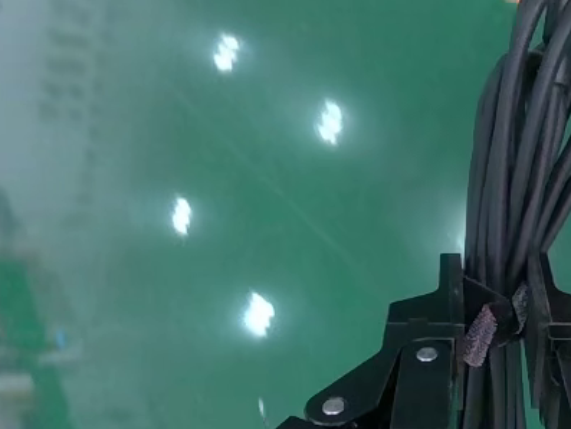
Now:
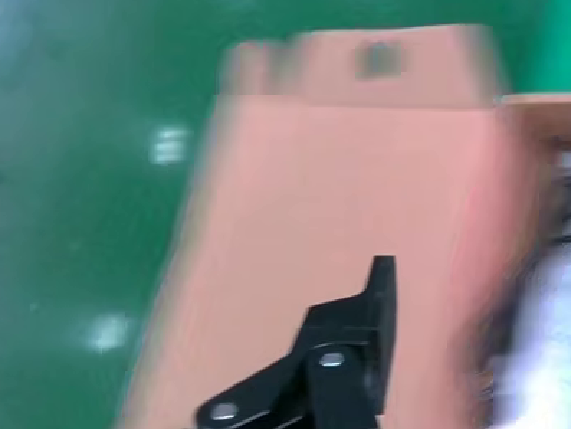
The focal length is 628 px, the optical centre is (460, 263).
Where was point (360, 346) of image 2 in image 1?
on the gripper
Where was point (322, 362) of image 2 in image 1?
on the gripper
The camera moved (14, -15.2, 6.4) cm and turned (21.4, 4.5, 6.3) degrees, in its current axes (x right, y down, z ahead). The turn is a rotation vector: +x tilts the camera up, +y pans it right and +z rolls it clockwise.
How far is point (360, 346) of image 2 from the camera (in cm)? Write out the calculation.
In image 1: it moves with the camera, so can't triangulate
Depth by eye ~ 12.5 cm
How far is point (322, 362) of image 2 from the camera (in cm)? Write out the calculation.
In image 1: it moves with the camera, so can't triangulate
Depth by eye ~ 11.8 cm
